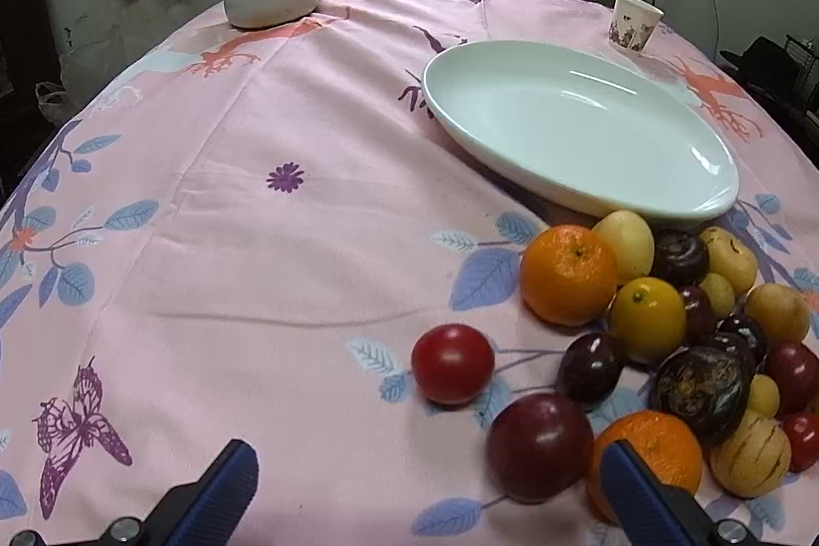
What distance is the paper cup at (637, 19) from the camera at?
403 mm
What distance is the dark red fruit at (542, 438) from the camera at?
132 mm
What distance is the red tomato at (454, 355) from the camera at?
157 mm
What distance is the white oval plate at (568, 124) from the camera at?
296 mm
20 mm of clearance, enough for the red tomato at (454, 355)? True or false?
false
